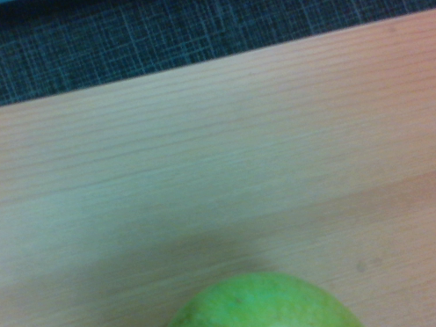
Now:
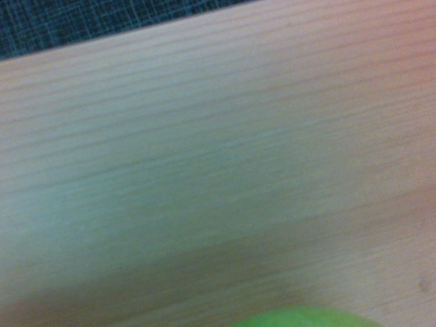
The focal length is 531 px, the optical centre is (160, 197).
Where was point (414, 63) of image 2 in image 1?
[345, 101]
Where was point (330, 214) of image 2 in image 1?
[285, 211]
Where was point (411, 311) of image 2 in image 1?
[350, 287]
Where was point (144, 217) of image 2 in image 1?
[144, 212]
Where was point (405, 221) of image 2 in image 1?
[343, 218]
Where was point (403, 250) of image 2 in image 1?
[342, 240]
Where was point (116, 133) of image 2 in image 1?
[123, 150]
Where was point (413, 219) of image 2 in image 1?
[349, 216]
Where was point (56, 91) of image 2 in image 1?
[80, 120]
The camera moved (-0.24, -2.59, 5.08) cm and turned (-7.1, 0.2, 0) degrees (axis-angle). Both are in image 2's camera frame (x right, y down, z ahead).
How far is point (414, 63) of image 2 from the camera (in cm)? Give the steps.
Same point in image 1: (345, 101)
Lens distortion: small
With the camera's turn undone = (345, 101) rotated by (7.1, -0.2, 0) degrees = (349, 31)
Shift in x = 349 - 414 = -65 px
Pixels from centre = 349 - 160 = 189 px
Depth = (focal length * move right - pixels from centre * move ahead) / shift = (531 * (-0.24) - 189 * 5.08) / (-65) = (-127.44 - 960.12) / (-65) = -1087.56 / (-65) = 16.7 cm
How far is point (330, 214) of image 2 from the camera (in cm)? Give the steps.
Same point in image 1: (285, 211)
Lens distortion: small
With the camera's turn undone = (285, 211) rotated by (7.1, -0.2, 0) degrees = (284, 145)
Shift in y = 145 - 214 = -69 px
Pixels from centre = 145 - 197 = -52 px
Depth = (focal length * move down - pixels from centre * move ahead) / shift = (531 * (-2.59) - (-52) * 5.08) / (-69) = (-1375.29 - (-264.16)) / (-69) = -1111.13 / (-69) = 16.1 cm
